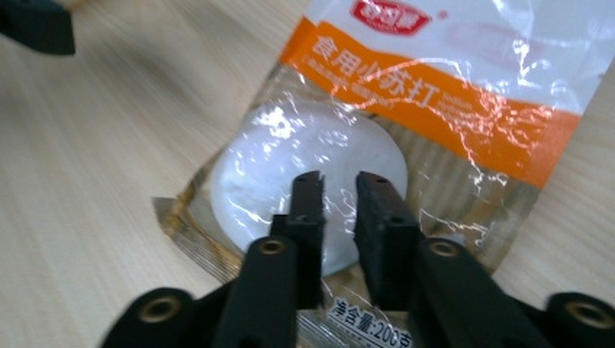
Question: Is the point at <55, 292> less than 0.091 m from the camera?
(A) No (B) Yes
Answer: (A)

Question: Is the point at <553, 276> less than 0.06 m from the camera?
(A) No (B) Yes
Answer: (A)

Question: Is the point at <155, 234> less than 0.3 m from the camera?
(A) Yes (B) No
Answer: (A)

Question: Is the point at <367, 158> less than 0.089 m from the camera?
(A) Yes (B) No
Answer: (B)

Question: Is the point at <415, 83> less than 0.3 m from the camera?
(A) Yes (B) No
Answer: (A)

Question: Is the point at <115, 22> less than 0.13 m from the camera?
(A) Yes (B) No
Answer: (B)

